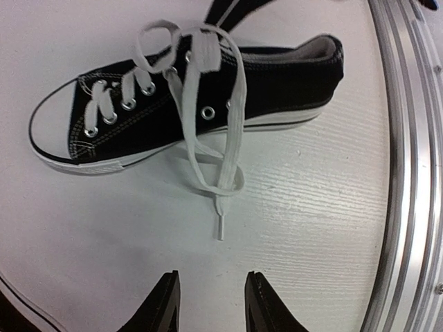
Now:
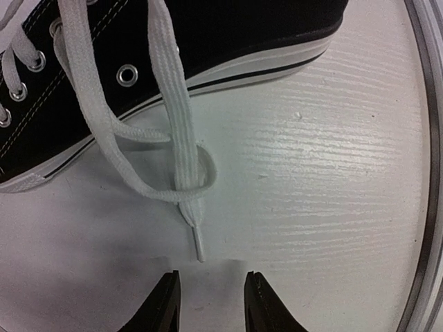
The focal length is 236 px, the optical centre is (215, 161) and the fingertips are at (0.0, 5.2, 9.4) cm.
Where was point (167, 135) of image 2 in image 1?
[221, 154]
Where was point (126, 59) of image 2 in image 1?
[209, 104]
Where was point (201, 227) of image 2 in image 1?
[226, 217]
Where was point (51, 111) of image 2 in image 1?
[148, 122]
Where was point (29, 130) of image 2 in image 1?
[127, 130]
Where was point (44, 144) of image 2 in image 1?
[138, 142]
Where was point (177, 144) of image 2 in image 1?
[226, 160]
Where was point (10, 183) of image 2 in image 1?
[95, 164]
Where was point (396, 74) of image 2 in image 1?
[368, 131]
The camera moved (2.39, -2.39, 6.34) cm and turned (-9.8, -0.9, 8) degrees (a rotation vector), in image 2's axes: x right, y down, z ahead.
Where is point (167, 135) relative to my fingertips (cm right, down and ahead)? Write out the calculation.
Match in image 1: (221, 154)
Lens distortion: small
Without the rotation = (221, 154) rotated by (9.8, 0.9, -8) degrees = (221, 112)
Shift in x = 221 − 167 = 54 px
Pixels from centre = 221 − 215 = 6 px
Depth = (focal length × move right − pixels from centre × move ahead) ÷ shift = (236 × 2.39 − 6 × 6.34) ÷ 54 = (564.04 − 38.04) ÷ 54 = 526 ÷ 54 = 9.7 cm
Right of the camera = (x − centre x) × depth ÷ focal length = (167 − 215) × 9.7 ÷ 236 = -2.0 cm
Down from the camera = (y − centre y) × depth ÷ focal length = (135 − 161) × 9.7 ÷ 236 = -1.1 cm
Offset = (right, down, depth) − fingertips = (-2.0, -1.1, 9.7) − (0.0, 5.2, 9.4) = (-2.0, -6.3, 0.3) cm
Between the fingers? no
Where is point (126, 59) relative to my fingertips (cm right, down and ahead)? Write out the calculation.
Match in image 1: (209, 104)
Lens distortion: too large to triangulate
Estimated depth ≈ 7.9 cm
Right of the camera ≈ -3.4 cm
Down from the camera ≈ -3.8 cm
Offset = (right, down, depth) − fingertips = (-3.4, -3.8, 7.9) − (0.0, 5.2, 9.4) = (-3.4, -9.0, -1.5) cm
Between the fingers? no
